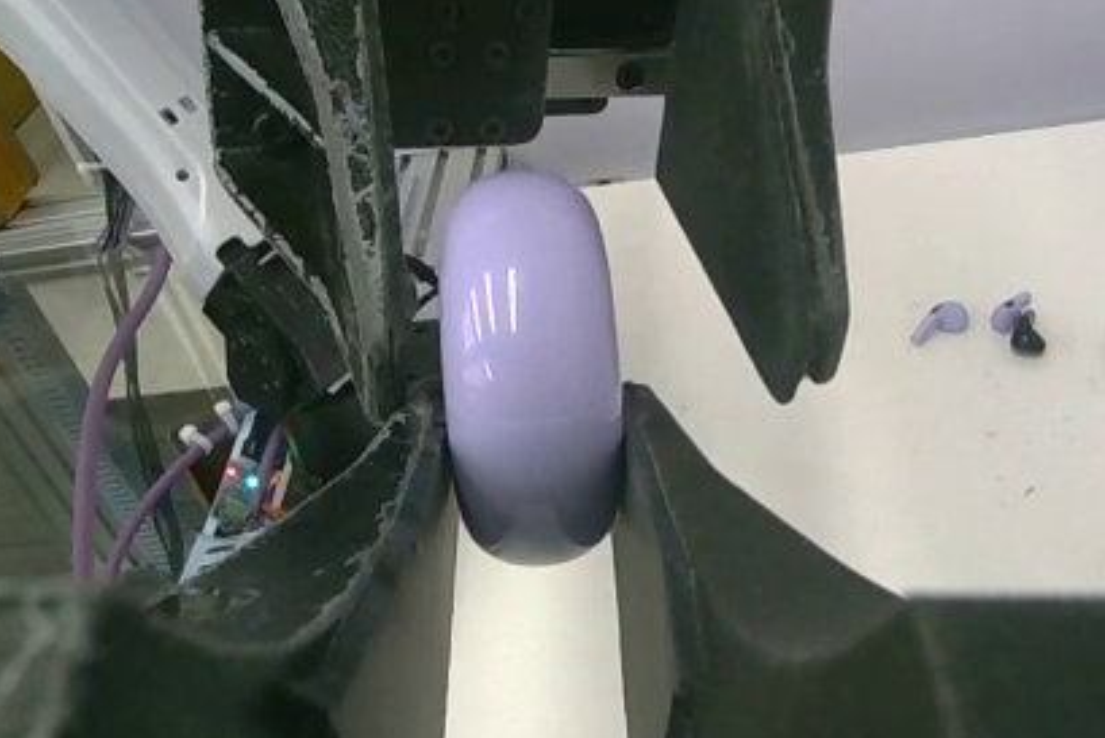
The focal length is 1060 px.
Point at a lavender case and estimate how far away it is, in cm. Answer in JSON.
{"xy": [528, 355], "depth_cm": 11.3}
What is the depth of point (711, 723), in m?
0.066
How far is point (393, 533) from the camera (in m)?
0.091
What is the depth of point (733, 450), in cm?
50.9
